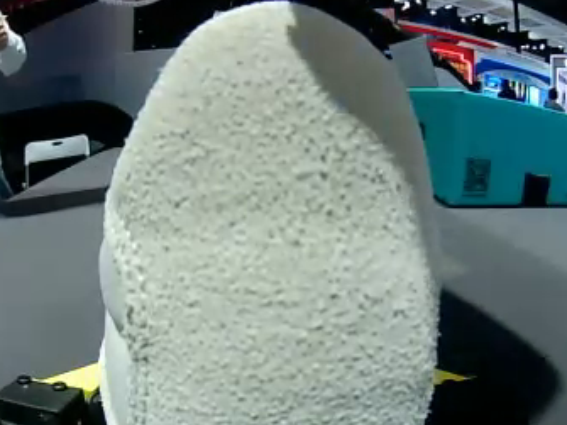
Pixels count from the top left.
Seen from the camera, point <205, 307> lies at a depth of 2.1 inches.
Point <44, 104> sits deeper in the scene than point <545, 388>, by 83.5 inches.
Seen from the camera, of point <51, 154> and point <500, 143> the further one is point <51, 154>.
